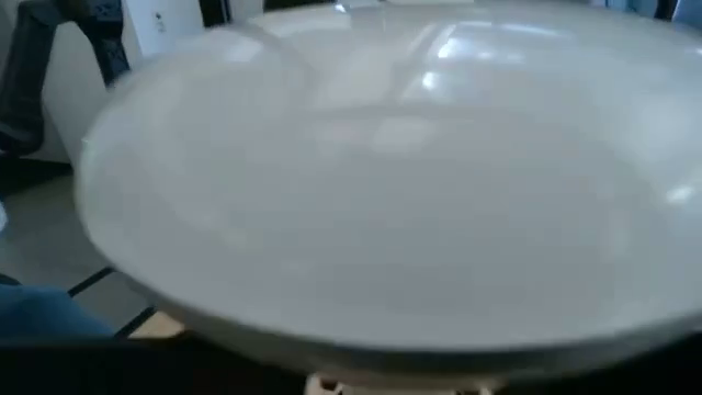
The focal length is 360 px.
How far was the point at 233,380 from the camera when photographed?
4.6cm

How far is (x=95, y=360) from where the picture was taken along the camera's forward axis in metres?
0.04

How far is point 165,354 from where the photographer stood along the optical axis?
3.4cm

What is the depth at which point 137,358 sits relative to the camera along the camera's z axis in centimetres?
3.4

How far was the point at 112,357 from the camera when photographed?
0.112ft
